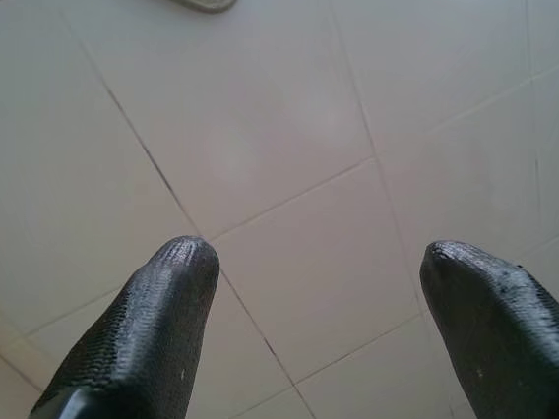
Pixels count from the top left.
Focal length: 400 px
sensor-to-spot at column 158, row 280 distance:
7.4 cm
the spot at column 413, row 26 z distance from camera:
36.4 cm
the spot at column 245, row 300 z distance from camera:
45.9 cm
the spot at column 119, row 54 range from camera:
31.4 cm
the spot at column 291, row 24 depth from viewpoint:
33.6 cm
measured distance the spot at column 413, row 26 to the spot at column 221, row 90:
18.7 cm
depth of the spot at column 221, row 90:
34.6 cm
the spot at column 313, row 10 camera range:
33.5 cm
